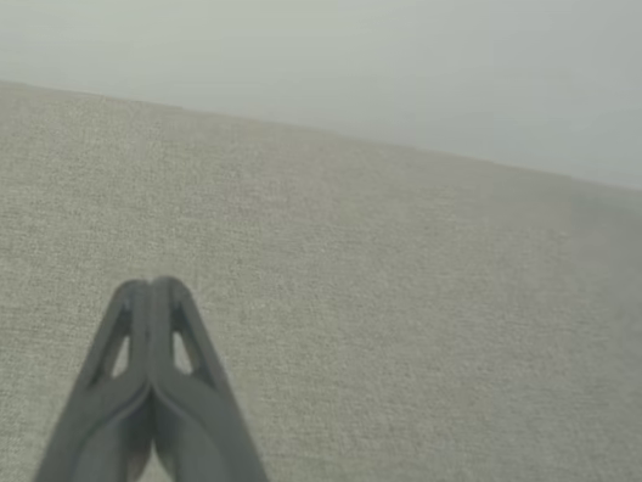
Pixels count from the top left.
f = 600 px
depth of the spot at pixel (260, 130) 18.2in.
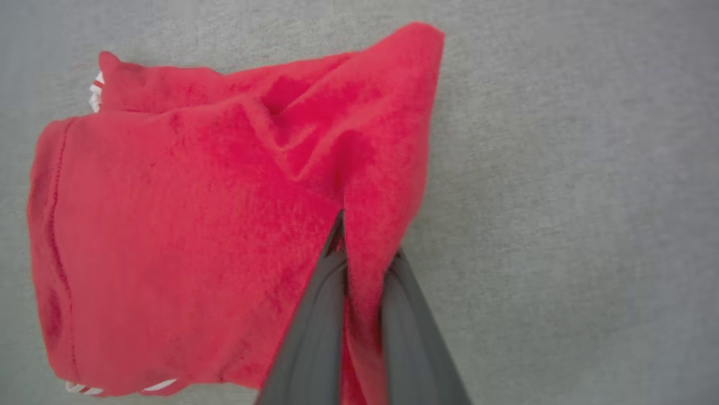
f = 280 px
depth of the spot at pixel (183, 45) 6.9in.
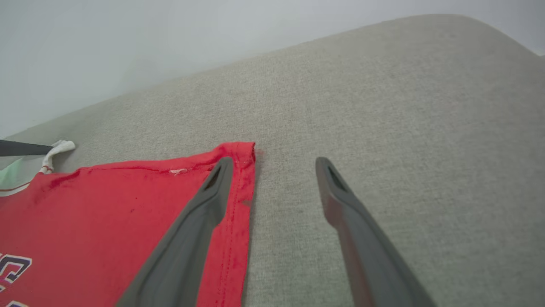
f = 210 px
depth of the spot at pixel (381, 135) 6.9in.
